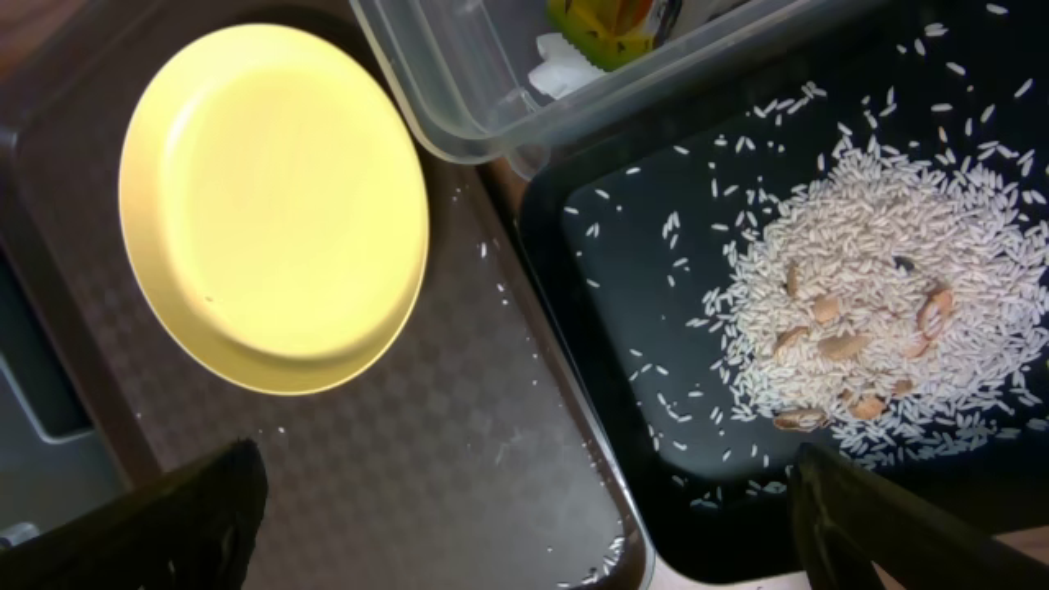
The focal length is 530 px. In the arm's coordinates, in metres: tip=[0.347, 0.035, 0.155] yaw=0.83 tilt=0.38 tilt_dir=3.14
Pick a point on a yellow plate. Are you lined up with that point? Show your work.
Yellow plate: at (274, 220)
Spot straight below the gripper: (610, 318)
Offset right in the picture ≈ -0.181 m
Offset up in the picture ≈ 0.043 m
Picture right, in the arm's axes = (cos(yaw), sin(yaw)) = (cos(0.83), sin(0.83)) = (0.675, 0.738)
Picture up, in the arm's axes = (-sin(yaw), cos(yaw)) = (-0.738, 0.675)
Move = offset right * picture right + offset up * picture up = -0.181 * (0.675, 0.738) + 0.043 * (-0.738, 0.675) = (-0.154, -0.105) m
New position = tip + move = (0.347, 0.035) + (-0.154, -0.105) = (0.193, -0.070) m
Length of the move = sqrt((-0.154)^2 + (-0.105)^2) = 0.186 m
Lined up (within 0.02 m)? 0.186 >= 0.02, so no
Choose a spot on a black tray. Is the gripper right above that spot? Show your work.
Black tray: at (726, 546)
Spot straight below the gripper: (610, 318)
Offset right in the picture ≈ 0.058 m
Offset up in the picture ≈ -0.104 m
Picture right, in the arm's axes = (cos(yaw), sin(yaw)) = (cos(0.83), sin(0.83)) = (0.675, 0.738)
Picture up, in the arm's axes = (-sin(yaw), cos(yaw)) = (-0.738, 0.675)
Move = offset right * picture right + offset up * picture up = 0.058 * (0.675, 0.738) + (-0.104) * (-0.738, 0.675) = (0.116, -0.027) m
New position = tip + move = (0.347, 0.035) + (0.116, -0.027) = (0.463, 0.008) m
Length of the move = sqrt(0.116^2 + (-0.027)^2) = 0.119 m
Lined up (within 0.02 m)? 0.119 >= 0.02, so no
